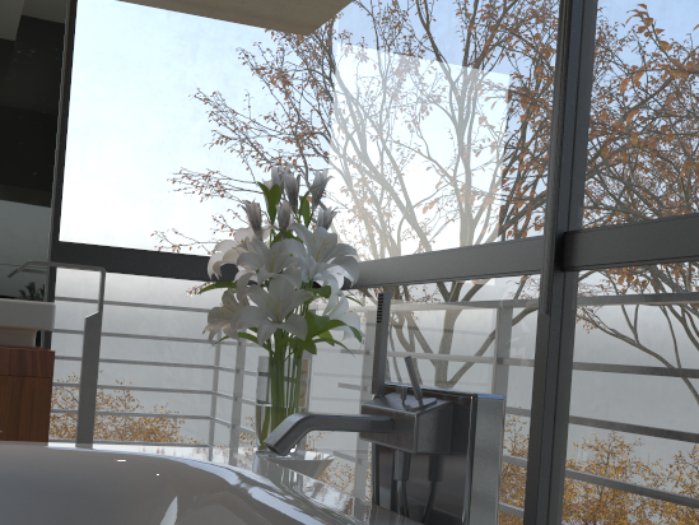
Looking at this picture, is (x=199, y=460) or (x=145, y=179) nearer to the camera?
(x=199, y=460)

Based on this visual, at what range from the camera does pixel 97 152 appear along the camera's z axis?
6594mm

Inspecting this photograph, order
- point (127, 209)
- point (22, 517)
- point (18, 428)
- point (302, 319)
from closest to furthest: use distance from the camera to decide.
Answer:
point (22, 517)
point (302, 319)
point (18, 428)
point (127, 209)

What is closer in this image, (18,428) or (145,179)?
(18,428)

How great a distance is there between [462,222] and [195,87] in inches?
575

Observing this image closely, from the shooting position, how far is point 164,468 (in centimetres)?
250

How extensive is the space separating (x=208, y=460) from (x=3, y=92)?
1.97m

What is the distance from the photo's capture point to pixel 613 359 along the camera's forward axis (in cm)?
370

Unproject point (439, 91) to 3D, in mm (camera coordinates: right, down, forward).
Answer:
(431, -809, 5400)

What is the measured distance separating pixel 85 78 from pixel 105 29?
35cm

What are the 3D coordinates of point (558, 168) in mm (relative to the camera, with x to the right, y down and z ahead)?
(487, -218, 2626)

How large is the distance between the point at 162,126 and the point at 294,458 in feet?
13.4

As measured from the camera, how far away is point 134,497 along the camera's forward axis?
2.47 metres

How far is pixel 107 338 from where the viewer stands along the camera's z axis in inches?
249

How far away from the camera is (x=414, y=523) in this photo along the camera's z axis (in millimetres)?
1756

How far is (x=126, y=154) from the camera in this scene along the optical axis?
6.62m

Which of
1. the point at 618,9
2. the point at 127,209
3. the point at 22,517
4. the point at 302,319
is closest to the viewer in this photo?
the point at 22,517

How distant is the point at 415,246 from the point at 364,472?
2.65m

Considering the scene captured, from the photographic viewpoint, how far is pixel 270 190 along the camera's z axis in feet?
10.2

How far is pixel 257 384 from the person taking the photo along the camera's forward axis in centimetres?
305

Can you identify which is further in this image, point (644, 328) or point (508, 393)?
point (508, 393)

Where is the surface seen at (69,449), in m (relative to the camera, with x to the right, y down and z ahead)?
(-0.63, 0.42, 2.60)

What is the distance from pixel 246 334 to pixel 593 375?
132cm
